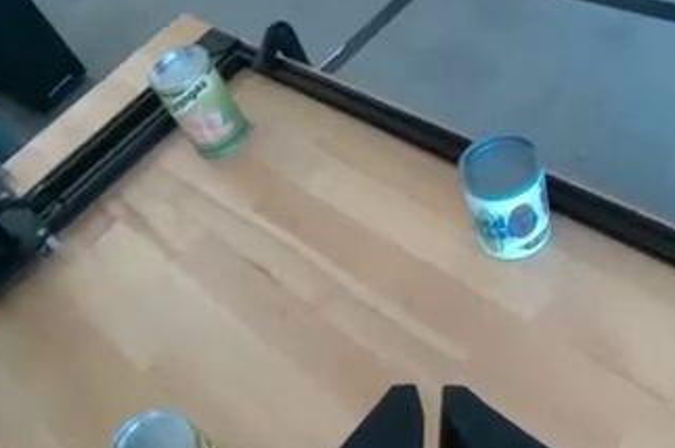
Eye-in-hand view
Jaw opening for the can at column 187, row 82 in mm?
About 66 millimeters.

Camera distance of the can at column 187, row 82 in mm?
About 689 millimeters.

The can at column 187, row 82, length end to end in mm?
About 118 millimeters.

